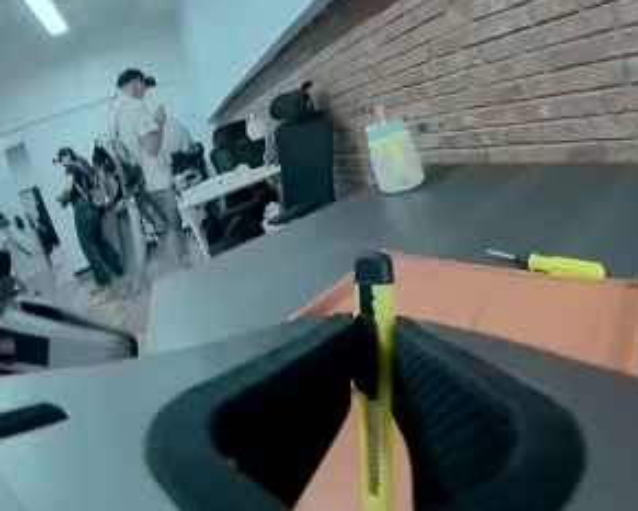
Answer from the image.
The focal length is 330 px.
Are the camera and the yellow-and-black utility knife at (373, 398) less than 8 inches apart? Yes or no? yes
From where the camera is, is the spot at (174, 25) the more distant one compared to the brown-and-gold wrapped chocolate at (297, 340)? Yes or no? not found
